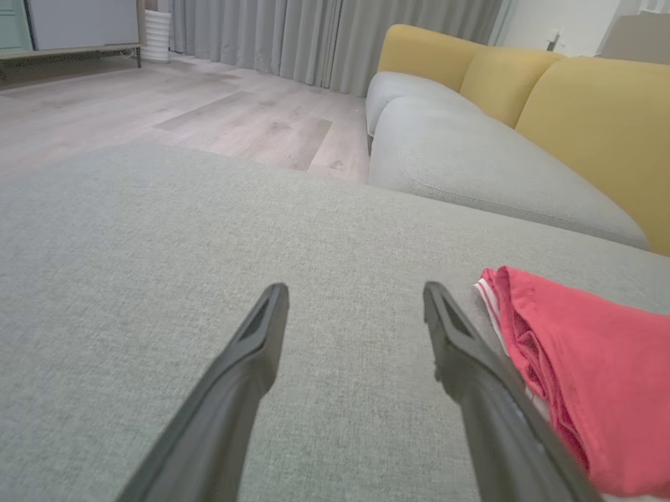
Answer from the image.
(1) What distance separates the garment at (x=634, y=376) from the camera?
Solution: 18.0 cm
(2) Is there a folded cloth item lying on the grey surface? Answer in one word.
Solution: Yes
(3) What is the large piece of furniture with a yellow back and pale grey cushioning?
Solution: A sofa
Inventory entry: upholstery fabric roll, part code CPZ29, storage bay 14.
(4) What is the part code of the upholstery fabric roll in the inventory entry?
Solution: The part code of the upholstery fabric roll is CPZ29.
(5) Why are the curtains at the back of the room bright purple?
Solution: They aren't purple; they're grey.
